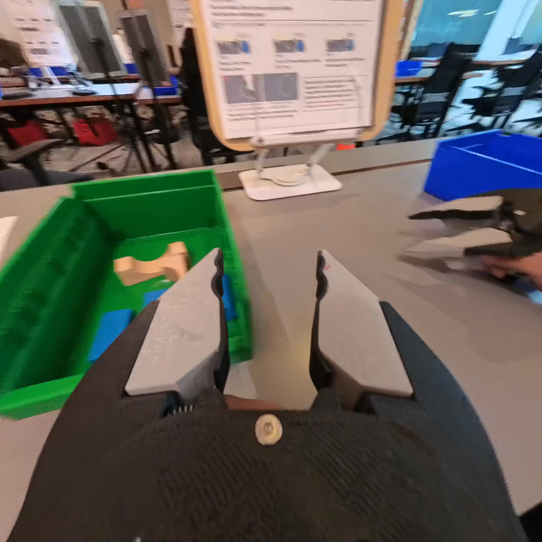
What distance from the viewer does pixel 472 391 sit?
227 mm

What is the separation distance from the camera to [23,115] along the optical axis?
9.032ft

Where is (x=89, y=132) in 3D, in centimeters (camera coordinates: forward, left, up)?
(307.6, 246.1, 186.9)

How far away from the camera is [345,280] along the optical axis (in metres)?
0.103

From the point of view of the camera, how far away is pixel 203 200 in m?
0.393

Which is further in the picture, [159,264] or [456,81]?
[456,81]

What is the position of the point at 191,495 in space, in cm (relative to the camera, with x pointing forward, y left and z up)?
(4.1, 1.4, -4.1)

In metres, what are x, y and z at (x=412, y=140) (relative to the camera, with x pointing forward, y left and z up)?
(2.881, -1.797, 1.657)

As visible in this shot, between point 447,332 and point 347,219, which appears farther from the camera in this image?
point 347,219

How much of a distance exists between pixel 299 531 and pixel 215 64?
48.0 cm

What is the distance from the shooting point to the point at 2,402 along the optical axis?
0.172m

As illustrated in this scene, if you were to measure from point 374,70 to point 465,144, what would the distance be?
283 millimetres

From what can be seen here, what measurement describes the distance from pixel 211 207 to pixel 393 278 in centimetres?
32.0

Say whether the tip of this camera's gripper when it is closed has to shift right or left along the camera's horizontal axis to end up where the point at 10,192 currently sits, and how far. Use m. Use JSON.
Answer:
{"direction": "left", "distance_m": 0.619}

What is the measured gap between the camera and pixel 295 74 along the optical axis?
37.7 cm

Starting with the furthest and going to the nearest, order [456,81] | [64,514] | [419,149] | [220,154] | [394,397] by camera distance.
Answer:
1. [456,81]
2. [220,154]
3. [419,149]
4. [394,397]
5. [64,514]

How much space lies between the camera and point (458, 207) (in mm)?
307

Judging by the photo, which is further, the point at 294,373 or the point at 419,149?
the point at 419,149

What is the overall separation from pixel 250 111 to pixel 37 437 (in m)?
0.487

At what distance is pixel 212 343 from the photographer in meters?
0.073

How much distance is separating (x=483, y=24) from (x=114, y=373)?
7894 millimetres

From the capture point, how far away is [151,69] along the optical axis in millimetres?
1400

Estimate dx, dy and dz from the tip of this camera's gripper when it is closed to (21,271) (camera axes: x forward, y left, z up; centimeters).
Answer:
(7.2, 24.5, -1.5)

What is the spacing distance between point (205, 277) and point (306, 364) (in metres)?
0.187

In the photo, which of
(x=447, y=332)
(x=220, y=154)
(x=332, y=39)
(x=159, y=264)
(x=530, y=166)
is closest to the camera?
(x=447, y=332)

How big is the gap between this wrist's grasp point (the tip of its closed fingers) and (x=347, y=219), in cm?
34.5

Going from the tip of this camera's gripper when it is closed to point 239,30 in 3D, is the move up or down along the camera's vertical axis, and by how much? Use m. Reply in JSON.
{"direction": "up", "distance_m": 0.341}
